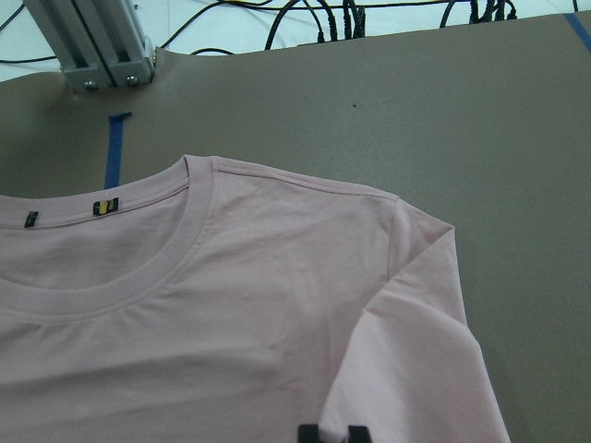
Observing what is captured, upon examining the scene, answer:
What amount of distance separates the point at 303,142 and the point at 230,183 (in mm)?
64

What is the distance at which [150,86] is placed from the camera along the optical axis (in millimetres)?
352

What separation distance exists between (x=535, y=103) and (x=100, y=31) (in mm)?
333

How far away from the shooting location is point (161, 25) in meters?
0.56

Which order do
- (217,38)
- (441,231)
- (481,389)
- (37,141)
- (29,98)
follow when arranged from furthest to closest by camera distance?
1. (217,38)
2. (29,98)
3. (37,141)
4. (441,231)
5. (481,389)

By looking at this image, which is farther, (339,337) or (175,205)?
(175,205)

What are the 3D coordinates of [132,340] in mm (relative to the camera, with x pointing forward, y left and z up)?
(248, 95, -70)

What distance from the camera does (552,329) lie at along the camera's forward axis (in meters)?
0.25

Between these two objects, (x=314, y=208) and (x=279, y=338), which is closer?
(x=279, y=338)

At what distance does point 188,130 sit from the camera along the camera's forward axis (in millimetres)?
329

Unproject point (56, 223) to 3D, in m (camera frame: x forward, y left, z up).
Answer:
(0.289, 0.162, -0.003)

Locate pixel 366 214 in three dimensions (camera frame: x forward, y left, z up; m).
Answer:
(0.284, -0.046, 0.004)

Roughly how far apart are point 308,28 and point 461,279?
40.6cm

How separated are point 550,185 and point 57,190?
0.35 meters

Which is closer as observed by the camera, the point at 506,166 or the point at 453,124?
the point at 506,166

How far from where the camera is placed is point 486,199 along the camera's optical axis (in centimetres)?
29.2

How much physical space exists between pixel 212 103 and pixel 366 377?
23.8cm

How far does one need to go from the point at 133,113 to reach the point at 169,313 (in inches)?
6.73

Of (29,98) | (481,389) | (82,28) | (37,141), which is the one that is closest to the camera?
(481,389)

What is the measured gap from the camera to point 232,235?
28.1 cm

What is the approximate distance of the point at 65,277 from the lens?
0.883ft

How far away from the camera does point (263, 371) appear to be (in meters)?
0.24

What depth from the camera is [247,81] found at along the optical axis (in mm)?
354
